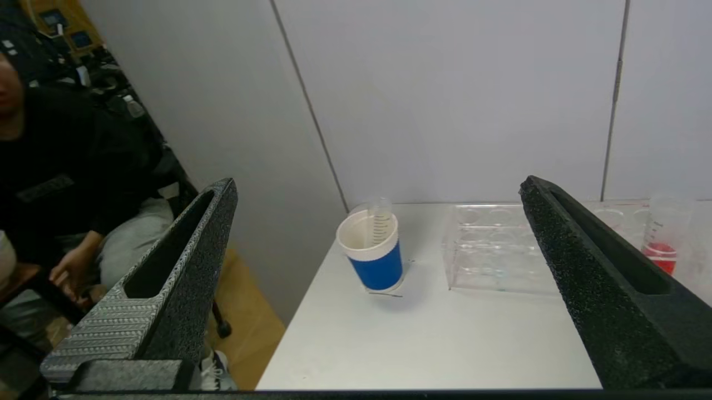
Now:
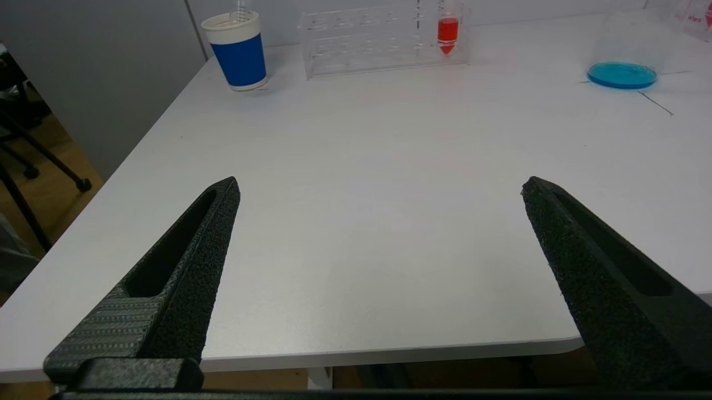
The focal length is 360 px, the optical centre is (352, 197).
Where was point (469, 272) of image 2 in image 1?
out of view
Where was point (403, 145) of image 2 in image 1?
out of view
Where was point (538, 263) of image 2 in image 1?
out of view
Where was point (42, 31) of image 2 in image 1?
[222, 177]
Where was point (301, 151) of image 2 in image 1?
out of view
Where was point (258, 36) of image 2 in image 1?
[395, 248]
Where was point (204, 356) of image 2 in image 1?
out of view
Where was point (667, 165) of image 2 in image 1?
out of view
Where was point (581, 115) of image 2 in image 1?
out of view
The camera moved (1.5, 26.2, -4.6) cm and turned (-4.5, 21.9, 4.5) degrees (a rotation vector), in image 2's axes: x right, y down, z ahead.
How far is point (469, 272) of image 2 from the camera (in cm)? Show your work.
In image 1: out of view, so can't triangulate
Estimated depth ~ 25.1 cm
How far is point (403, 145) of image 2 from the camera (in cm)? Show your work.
In image 1: out of view, so can't triangulate
Estimated depth ~ 38.2 cm
